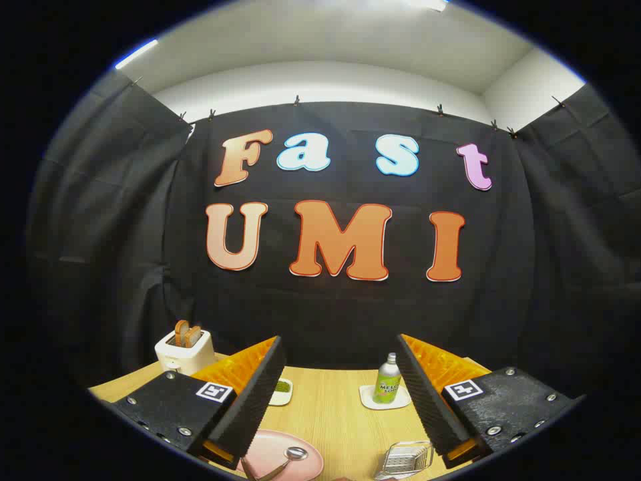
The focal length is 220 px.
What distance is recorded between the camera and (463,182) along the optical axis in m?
0.765

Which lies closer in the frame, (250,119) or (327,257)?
(327,257)

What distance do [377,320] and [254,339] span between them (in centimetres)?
50.9

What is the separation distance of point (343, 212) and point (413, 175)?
1.122ft

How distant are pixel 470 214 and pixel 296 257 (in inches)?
28.99

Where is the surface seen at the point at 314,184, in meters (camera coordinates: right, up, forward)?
(-0.028, 0.253, 0.840)

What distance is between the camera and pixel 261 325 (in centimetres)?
79.4

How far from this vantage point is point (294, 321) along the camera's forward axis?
77.9cm

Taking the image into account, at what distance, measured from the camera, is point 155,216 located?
2.742 ft

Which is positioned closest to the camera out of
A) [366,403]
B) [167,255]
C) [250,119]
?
[366,403]

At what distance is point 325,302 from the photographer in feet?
2.539

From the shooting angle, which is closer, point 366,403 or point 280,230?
point 366,403

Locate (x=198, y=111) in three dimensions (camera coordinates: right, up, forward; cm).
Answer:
(-85.5, 100.6, 104.7)

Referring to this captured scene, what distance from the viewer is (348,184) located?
0.823 meters

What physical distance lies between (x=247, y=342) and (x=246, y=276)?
1.063 ft

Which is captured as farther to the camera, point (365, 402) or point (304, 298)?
point (304, 298)

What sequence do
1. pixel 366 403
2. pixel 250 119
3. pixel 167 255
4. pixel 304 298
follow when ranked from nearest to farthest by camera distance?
pixel 366 403, pixel 304 298, pixel 167 255, pixel 250 119

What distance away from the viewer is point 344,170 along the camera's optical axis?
834 millimetres

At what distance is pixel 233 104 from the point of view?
101.1 cm

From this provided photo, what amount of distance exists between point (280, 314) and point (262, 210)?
471 mm

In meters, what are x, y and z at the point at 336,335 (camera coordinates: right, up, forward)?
(0.055, -0.410, 0.751)

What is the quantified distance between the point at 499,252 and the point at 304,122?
111.3 cm

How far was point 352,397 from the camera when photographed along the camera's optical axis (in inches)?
17.80
